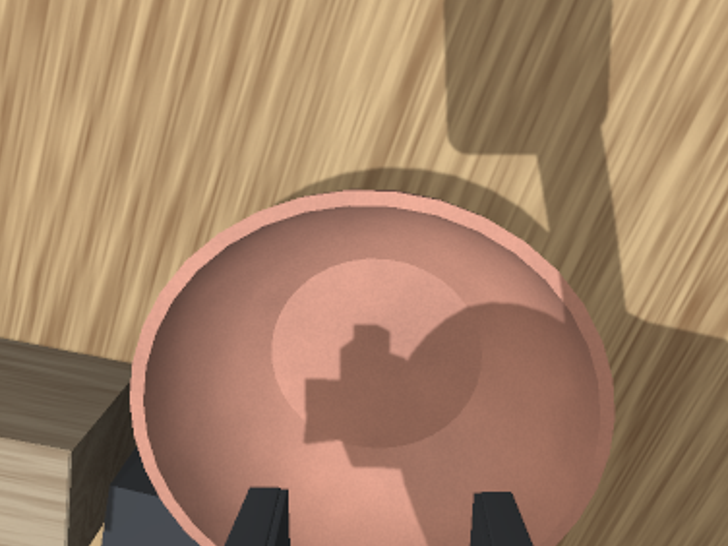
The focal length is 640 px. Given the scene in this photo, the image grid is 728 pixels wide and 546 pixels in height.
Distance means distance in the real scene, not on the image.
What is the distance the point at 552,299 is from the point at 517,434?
4.5 cm

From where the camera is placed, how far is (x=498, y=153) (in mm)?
153

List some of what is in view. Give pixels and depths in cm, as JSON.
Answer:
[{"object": "block", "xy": [2, 454], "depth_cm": 14.4}, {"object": "bowl", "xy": [372, 392], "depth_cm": 17.3}]

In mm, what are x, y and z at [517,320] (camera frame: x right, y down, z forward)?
(37, 12, 155)

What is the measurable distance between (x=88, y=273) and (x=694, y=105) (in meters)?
0.158

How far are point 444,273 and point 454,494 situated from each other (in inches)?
2.35

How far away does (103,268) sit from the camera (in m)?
0.171

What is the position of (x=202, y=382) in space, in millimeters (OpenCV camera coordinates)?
(-40, 27, 160)

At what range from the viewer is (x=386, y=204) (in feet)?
0.402

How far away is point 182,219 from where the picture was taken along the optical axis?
0.164 metres

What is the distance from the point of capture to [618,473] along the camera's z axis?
181mm

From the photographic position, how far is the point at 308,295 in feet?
0.541

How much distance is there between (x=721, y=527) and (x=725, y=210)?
0.315ft

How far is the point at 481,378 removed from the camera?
0.169 meters

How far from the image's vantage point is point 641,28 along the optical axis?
0.463 feet
